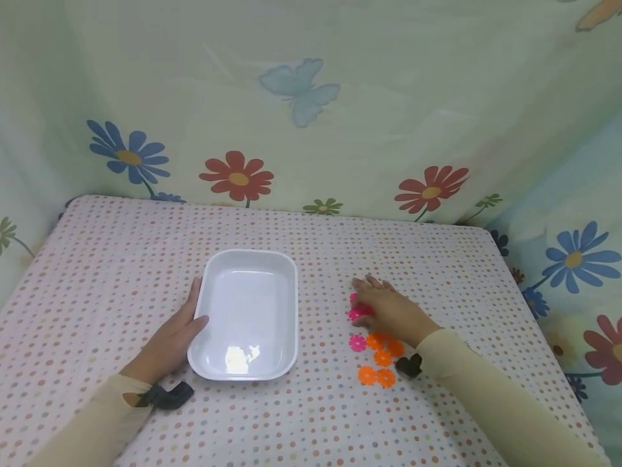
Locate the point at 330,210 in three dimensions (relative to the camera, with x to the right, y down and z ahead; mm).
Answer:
(48, -63, 761)

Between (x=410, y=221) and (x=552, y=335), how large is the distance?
41.2 cm

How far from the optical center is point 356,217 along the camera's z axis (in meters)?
0.776

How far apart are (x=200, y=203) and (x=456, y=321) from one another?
62.8 cm

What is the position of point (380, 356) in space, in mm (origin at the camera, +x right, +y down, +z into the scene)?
(125, 244, 553)

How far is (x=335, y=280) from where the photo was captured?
0.648 metres

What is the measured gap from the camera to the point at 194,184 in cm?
66.4

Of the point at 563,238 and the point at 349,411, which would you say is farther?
the point at 563,238

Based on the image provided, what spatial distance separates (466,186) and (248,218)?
0.516m

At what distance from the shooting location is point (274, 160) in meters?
0.601

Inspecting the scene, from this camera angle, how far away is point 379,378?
0.527 m

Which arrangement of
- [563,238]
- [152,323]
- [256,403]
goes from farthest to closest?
[563,238]
[152,323]
[256,403]

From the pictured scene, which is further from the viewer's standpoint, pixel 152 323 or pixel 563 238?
pixel 563 238

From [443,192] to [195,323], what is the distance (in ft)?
1.937

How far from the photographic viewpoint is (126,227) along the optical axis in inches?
25.59

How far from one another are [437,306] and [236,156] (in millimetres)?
529

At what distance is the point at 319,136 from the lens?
1.843 ft

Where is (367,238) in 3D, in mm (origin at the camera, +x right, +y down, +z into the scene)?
(135, 14, 734)

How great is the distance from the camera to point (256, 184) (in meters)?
0.664

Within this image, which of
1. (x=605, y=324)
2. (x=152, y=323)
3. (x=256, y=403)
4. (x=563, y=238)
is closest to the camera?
(x=256, y=403)

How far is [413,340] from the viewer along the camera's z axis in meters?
0.491

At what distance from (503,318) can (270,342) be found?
484 mm

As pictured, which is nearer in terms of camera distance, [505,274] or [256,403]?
[256,403]
